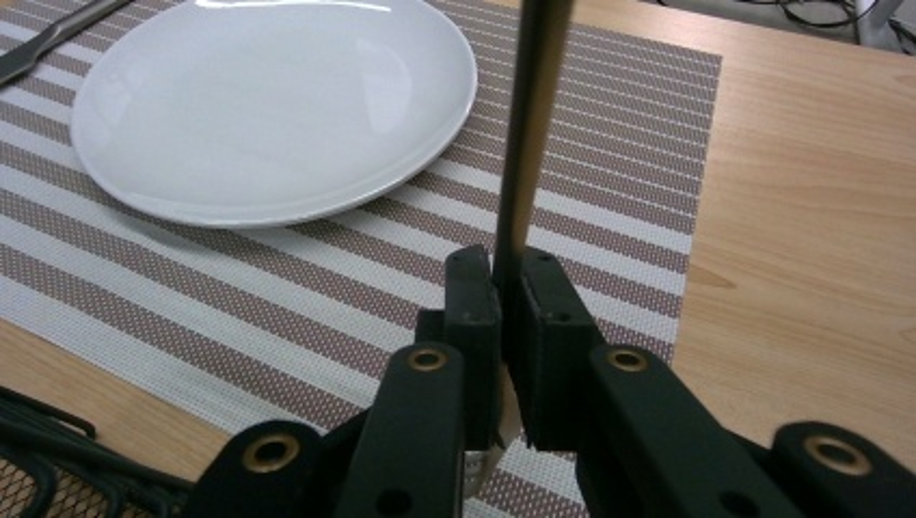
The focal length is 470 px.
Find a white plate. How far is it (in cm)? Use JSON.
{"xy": [271, 106], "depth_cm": 25.0}
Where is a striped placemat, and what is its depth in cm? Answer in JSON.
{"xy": [605, 195], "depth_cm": 22.2}
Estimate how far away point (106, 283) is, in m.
0.19
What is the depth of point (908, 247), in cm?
20.7
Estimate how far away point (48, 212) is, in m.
0.21
